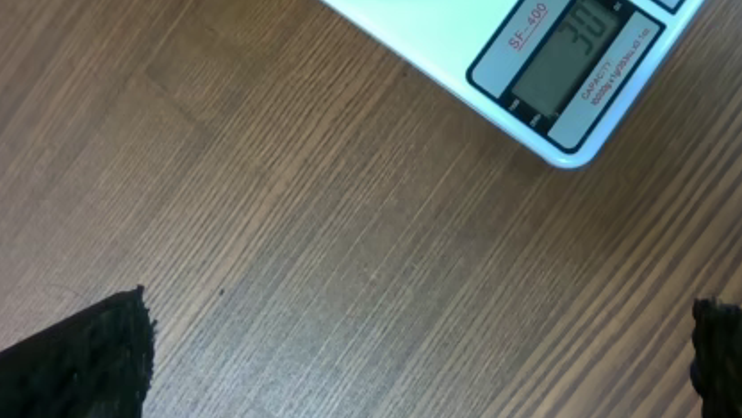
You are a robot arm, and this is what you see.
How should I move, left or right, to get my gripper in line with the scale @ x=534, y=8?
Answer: right
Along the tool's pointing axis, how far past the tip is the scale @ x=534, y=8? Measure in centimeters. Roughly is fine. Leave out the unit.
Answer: 17
